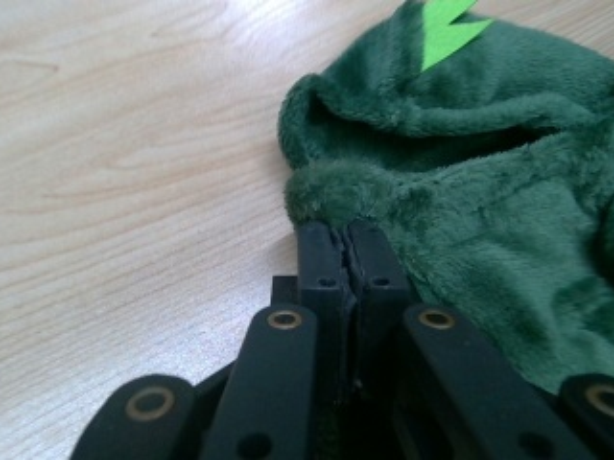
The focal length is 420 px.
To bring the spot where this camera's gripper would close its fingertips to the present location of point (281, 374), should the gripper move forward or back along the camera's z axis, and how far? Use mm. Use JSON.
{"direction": "back", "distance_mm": 55}

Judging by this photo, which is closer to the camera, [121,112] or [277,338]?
[277,338]

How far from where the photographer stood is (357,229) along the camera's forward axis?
9.5cm

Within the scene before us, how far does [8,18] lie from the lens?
0.159m

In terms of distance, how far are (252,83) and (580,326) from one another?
0.132 m

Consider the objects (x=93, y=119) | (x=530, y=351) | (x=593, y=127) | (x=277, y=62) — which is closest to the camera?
(x=530, y=351)

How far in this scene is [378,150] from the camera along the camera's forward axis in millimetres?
134

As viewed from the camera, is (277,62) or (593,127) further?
(277,62)

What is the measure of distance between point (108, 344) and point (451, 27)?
154mm

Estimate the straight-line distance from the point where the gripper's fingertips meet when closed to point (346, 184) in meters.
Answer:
0.024

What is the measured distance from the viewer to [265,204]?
140 mm

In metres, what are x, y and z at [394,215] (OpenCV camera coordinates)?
(0.022, -0.004, 0.108)

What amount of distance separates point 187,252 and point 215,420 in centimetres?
8.5

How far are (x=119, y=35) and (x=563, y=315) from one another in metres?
0.178

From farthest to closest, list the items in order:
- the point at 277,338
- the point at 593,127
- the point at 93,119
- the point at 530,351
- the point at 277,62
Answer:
the point at 277,62 → the point at 93,119 → the point at 593,127 → the point at 530,351 → the point at 277,338

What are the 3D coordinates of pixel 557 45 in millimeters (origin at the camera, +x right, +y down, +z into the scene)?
(84, -62, 141)

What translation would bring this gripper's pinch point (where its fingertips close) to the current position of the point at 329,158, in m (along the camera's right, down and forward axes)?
(0.001, -0.029, 0.011)

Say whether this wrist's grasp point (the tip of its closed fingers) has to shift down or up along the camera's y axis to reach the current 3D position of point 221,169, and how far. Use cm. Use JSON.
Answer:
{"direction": "up", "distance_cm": 2.8}

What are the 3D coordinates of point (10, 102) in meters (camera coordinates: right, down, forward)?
(-0.106, -0.045, 0.144)

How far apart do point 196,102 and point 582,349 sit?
14.0 cm

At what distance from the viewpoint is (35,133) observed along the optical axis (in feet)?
0.459

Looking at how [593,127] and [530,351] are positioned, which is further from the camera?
[593,127]

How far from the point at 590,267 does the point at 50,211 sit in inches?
6.17

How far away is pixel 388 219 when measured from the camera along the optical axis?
107 mm

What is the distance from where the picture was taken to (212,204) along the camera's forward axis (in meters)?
0.137

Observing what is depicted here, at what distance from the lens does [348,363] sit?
8.3 cm

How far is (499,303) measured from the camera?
0.100 m
